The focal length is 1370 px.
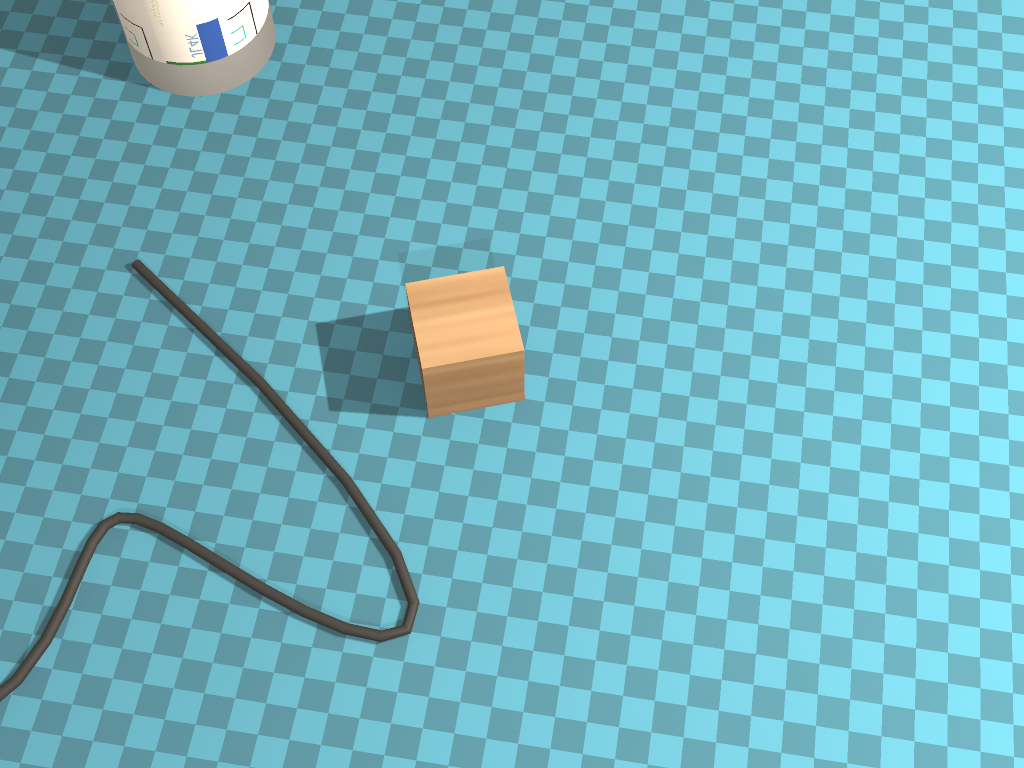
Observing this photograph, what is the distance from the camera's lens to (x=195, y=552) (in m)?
0.372

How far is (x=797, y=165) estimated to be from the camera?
0.438m

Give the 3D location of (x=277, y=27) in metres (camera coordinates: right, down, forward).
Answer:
(-0.081, -0.123, 0.470)

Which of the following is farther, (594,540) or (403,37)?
(403,37)

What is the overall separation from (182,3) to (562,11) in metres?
0.130

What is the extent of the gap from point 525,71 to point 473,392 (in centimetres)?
13.0

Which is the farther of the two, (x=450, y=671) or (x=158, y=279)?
(x=158, y=279)

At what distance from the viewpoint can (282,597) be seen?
14.35 inches

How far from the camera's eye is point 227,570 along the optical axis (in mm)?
369

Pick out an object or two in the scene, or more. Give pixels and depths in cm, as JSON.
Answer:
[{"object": "cube", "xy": [467, 341], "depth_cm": 37.4}]

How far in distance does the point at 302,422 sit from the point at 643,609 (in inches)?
4.35

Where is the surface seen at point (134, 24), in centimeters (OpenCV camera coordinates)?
(-11.9, -11.4, 43.2)

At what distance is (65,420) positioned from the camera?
395 mm

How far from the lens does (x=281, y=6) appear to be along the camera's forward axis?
47.4 cm

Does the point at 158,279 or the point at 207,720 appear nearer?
the point at 207,720

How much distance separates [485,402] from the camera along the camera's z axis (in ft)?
1.290

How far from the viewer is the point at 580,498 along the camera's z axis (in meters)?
0.381
